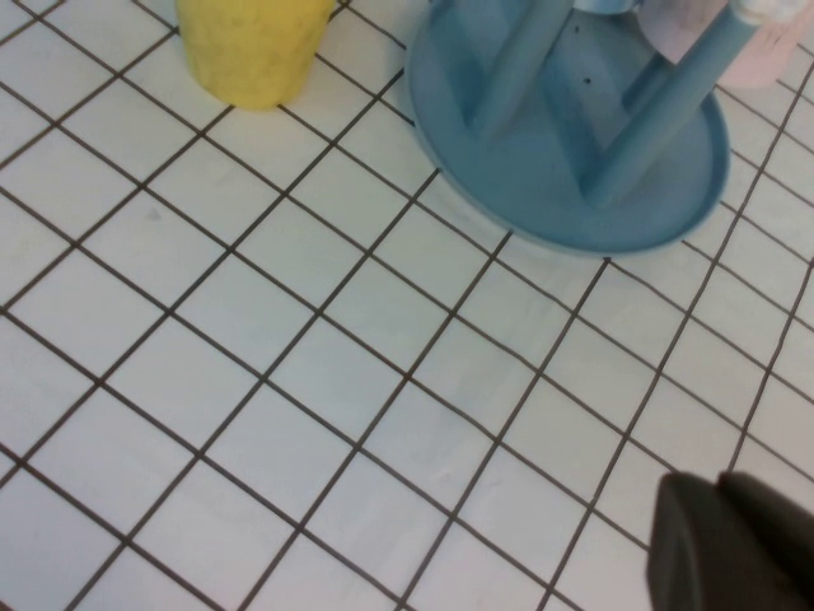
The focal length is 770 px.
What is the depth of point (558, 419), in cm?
35.1
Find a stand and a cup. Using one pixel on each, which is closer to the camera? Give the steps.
Stand: pixel (572, 141), depth ≈ 42.3 cm
Cup: pixel (253, 45), depth ≈ 33.6 cm
Comparison: 33.6 < 42.3
Closer: cup
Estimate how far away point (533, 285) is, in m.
0.378
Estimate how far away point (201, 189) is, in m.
0.354
